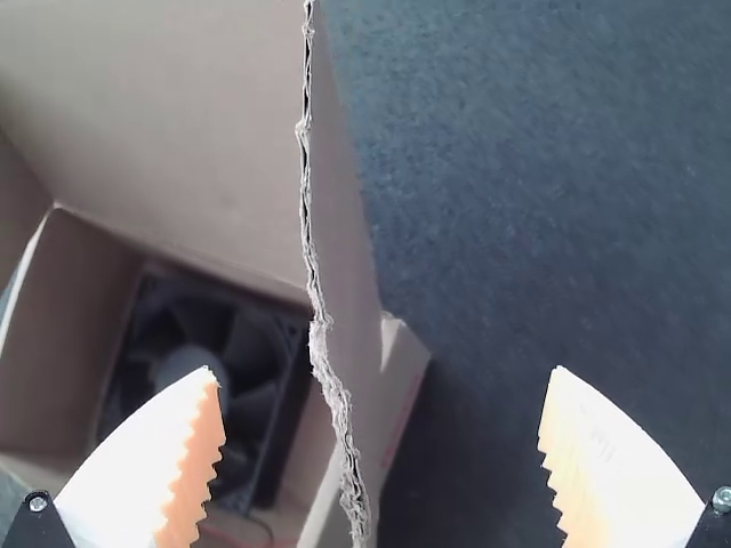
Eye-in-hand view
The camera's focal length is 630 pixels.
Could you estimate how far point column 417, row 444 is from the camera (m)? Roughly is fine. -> I'd say 0.28 m.
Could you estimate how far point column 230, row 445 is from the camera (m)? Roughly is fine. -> I'd say 0.27 m.
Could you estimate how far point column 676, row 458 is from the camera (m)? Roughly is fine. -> I'd say 0.25 m.
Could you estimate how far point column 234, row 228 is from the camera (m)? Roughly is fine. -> I'd say 0.22 m.
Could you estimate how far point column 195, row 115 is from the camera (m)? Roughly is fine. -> I'd say 0.16 m.
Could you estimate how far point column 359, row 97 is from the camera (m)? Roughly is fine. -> I'd say 0.33 m.
